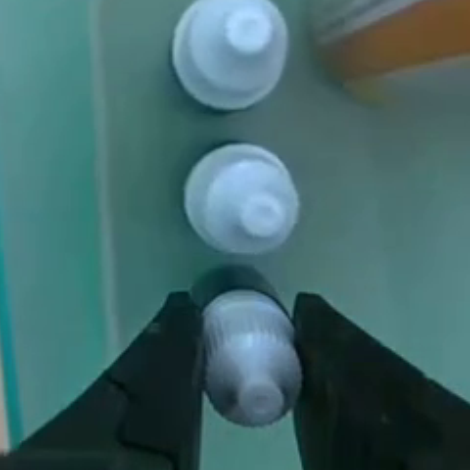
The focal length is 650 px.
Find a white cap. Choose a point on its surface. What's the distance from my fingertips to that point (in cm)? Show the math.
Where the fingertips would meet: pixel (258, 341), depth ~ 10.9 cm
White cap: pixel (228, 53), depth ~ 10.0 cm
Forward = object depth - fingertip depth = 10.0 - 10.9 = -0.9 cm
Right of the fingertips ~ -0.5 cm
Down from the fingertips ~ -4.6 cm
Distance = sqrt(forward**2 + right**2 + down**2) = sqrt((-0.9)**2 + (-0.5)**2 + (-4.6)**2) = 4.7 cm
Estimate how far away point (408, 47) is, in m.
0.088
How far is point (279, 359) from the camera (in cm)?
9.3
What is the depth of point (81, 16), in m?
0.125
